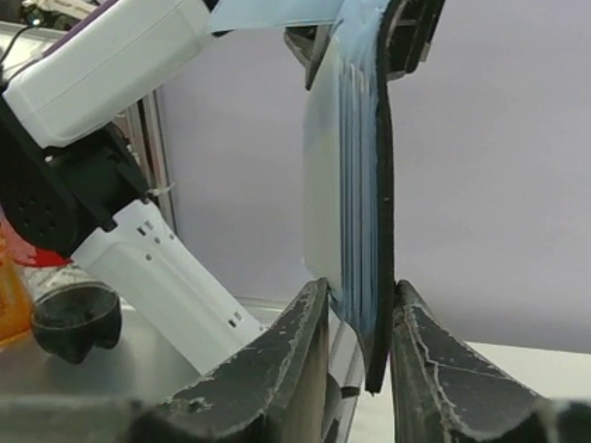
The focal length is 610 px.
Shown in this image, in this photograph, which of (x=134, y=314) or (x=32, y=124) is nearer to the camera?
(x=32, y=124)

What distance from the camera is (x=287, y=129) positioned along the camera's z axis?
75.8 centimetres

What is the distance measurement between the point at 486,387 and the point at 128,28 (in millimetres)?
372

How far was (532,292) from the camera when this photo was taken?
764mm

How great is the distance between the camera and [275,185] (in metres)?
0.800

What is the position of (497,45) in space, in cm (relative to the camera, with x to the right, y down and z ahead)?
(22.3, -19.3, 64.4)

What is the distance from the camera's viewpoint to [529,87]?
0.654 m

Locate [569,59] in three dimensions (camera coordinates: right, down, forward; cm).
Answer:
(29.7, -17.6, 62.7)

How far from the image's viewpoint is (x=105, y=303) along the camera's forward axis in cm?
78.6

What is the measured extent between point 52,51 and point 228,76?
0.333 metres

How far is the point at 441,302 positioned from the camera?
0.811 metres

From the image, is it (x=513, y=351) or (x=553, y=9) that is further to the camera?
(x=513, y=351)

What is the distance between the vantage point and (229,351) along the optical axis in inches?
19.72

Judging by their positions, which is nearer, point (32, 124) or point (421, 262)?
point (32, 124)

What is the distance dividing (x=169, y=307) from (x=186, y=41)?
0.214 metres

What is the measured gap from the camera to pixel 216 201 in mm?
837

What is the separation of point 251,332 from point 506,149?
14.94 inches

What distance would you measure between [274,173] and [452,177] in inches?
8.96

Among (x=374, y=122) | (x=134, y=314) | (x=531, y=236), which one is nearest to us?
(x=374, y=122)

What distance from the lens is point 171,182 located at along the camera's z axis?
2.760 feet

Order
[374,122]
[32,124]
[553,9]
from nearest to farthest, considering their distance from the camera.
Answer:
[374,122]
[32,124]
[553,9]

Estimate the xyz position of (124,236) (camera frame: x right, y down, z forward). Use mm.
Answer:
(-129, 11, 481)

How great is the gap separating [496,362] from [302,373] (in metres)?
0.709
